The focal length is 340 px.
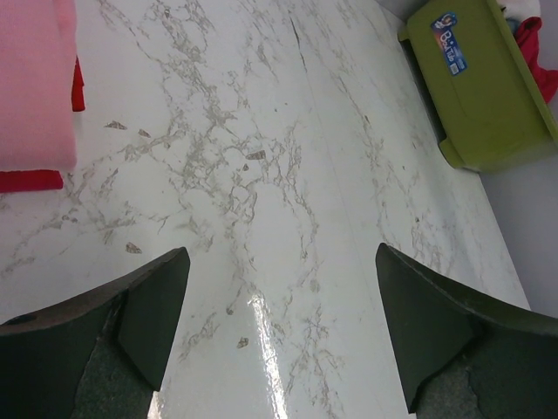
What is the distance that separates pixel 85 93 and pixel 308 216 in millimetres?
215

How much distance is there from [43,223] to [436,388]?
0.700 feet

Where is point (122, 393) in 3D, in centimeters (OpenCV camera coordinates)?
(-4.3, 4.8, 8.9)

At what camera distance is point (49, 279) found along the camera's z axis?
0.19m

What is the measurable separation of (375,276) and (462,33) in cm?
49.7

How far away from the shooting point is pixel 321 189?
1.225ft

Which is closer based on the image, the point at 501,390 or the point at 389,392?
the point at 501,390

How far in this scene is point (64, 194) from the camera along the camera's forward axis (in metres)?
0.21

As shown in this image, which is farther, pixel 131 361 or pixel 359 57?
pixel 359 57

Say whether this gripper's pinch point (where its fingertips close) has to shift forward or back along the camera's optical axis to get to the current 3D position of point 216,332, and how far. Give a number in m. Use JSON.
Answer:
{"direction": "forward", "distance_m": 0.094}

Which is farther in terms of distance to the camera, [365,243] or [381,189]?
[381,189]

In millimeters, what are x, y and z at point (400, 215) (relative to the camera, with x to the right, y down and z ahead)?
(160, 6, 468)

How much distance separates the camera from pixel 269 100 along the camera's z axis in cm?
36.8

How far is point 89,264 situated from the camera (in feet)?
0.67

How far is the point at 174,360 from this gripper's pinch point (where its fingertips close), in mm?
124

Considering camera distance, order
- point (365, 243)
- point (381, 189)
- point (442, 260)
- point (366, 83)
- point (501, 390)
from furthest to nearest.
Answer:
point (366, 83) > point (442, 260) > point (381, 189) > point (365, 243) > point (501, 390)

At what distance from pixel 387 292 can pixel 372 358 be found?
0.782ft

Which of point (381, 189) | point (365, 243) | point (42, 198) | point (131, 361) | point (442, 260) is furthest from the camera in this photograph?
point (442, 260)

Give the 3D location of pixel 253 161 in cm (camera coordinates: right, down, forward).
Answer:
(-2.9, -4.7, 32.2)

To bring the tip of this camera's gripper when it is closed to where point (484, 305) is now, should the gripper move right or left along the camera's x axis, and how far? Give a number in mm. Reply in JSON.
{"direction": "right", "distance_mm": 52}

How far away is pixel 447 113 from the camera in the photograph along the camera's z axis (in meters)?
0.63

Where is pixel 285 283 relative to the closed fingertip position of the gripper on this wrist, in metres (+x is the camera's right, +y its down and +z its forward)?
(0.003, 0.044, 0.149)

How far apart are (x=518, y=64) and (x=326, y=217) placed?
1.454ft

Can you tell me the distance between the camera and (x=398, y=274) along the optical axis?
12.2 cm

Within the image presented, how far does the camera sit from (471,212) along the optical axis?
0.65 metres

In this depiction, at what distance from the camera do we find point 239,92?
0.34 m

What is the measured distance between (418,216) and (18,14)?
18.92 inches
